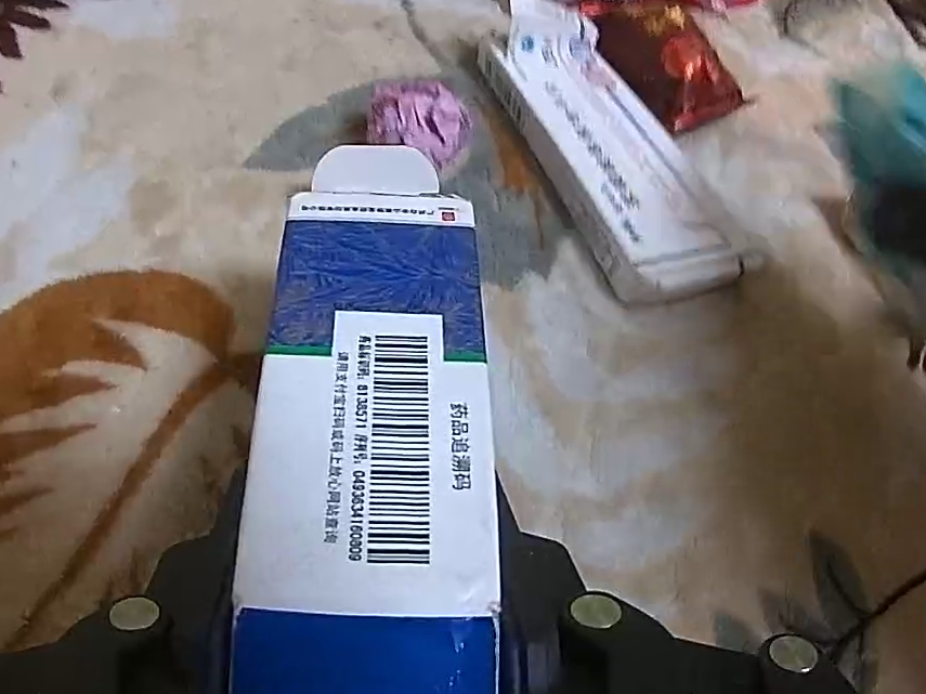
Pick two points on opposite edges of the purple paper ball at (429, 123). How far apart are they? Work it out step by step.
Physical span ≈ 3.0 cm
Endpoints: (370, 98), (469, 141)
Span in the image = sqrt((469 - 370)^2 + (141 - 98)^2) = 108 px
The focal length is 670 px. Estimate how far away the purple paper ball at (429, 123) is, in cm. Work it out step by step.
Distance = focal length * physical span / span in the image = 670 * 3.0 / 108 = 18.6 cm
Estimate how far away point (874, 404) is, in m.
0.161
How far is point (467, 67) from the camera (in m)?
0.222
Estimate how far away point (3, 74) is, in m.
0.190
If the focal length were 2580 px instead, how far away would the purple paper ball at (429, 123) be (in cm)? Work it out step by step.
Distance = focal length * physical span / span in the image = 2580 * 3.0 / 108 = 71.7 cm
